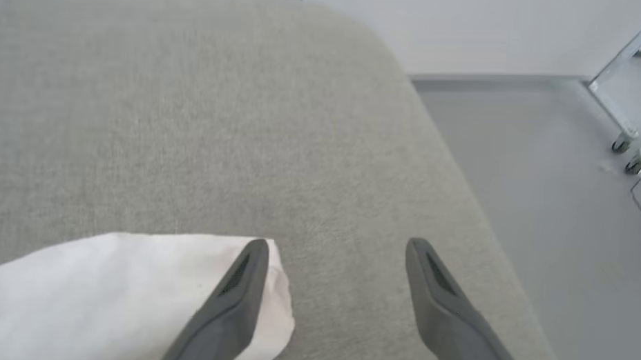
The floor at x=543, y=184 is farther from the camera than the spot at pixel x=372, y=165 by 546 mm.
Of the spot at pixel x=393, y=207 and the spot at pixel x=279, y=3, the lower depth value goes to the spot at pixel x=393, y=207.
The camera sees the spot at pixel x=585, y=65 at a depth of 915 mm.
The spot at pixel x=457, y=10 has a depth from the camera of 631 mm.
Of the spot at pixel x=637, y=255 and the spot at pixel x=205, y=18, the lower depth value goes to the spot at pixel x=205, y=18.
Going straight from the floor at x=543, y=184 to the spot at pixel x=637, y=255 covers 247 mm.
